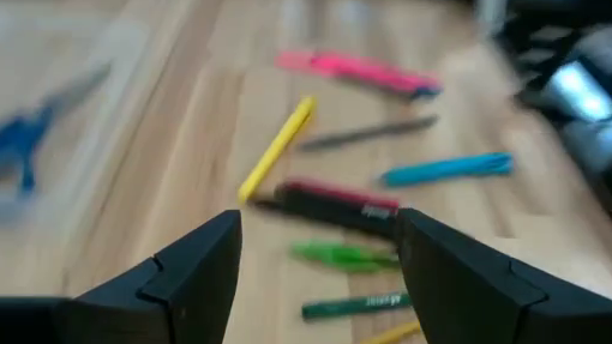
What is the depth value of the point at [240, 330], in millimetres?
219 mm.
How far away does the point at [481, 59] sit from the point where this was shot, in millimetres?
519 mm.
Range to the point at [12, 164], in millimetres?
252 mm.
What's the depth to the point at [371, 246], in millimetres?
277 mm.
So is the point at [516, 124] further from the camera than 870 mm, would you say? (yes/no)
No.
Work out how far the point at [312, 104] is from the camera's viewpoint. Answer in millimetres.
365 mm.
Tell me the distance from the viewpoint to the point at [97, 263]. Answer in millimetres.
229 mm.
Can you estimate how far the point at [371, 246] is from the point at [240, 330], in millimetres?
107 mm.
